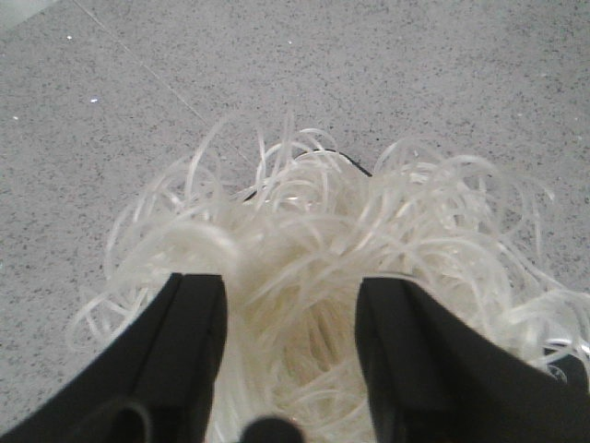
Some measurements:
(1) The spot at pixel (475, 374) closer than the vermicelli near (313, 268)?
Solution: yep
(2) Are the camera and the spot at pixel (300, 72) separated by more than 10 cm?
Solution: yep
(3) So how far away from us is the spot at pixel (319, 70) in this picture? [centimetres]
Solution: roughly 32.8 cm
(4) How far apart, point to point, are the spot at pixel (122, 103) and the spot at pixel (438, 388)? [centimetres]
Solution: roughly 30.8 cm
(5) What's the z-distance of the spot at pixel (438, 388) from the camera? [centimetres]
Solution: roughly 7.9 cm
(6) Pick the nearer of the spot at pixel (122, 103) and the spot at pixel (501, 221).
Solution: the spot at pixel (501, 221)
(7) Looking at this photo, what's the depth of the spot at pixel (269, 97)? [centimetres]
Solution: roughly 31.9 cm
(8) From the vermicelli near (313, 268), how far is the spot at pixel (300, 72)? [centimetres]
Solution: roughly 21.4 cm
